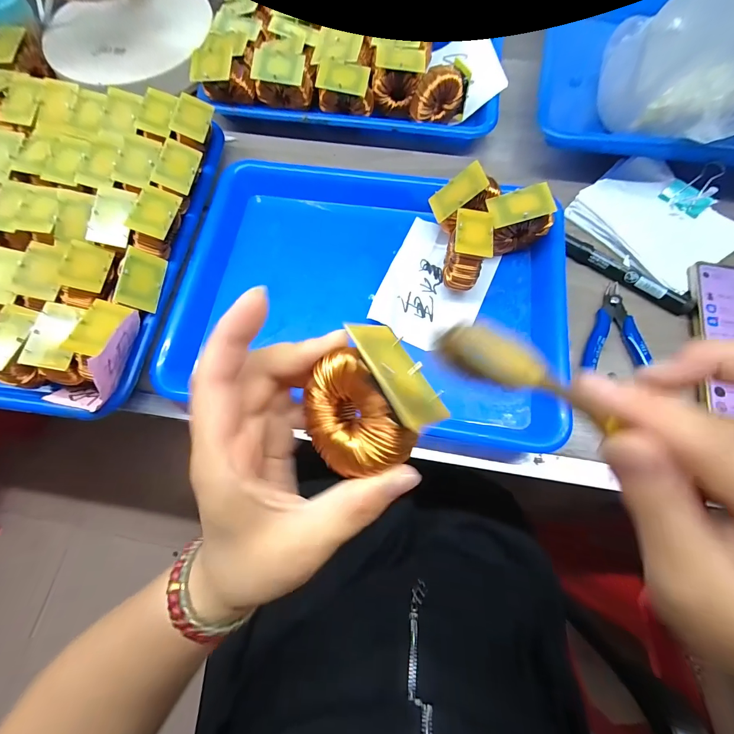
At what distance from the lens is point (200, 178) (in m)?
0.345

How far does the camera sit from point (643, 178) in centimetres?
34.1

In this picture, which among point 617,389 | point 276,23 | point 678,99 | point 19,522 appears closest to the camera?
point 617,389

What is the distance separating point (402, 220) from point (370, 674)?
0.400 meters

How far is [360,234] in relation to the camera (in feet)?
1.153

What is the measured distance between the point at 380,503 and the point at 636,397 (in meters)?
0.098

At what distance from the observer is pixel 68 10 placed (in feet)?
1.296

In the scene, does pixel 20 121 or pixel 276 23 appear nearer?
pixel 20 121

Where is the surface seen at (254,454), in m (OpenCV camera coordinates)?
(-0.048, 0.037, 0.143)

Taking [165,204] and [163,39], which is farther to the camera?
[163,39]

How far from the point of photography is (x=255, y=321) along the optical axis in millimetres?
133

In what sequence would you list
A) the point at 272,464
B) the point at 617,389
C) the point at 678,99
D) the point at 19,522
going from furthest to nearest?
the point at 19,522 → the point at 678,99 → the point at 272,464 → the point at 617,389

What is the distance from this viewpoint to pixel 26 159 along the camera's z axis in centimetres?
30.4

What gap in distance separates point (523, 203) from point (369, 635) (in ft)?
1.275

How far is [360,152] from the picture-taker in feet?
1.368

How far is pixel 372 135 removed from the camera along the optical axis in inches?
14.47

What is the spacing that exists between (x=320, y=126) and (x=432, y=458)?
0.364m

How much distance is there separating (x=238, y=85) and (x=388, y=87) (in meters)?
0.155

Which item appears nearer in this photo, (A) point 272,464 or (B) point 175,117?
(A) point 272,464

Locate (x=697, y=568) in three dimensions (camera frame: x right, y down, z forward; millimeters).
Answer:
(102, 62, 105)

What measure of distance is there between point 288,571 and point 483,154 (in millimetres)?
441

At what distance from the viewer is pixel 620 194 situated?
0.340 metres

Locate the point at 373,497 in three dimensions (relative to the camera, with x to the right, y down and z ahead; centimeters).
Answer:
(0.2, 5.2, 13.6)
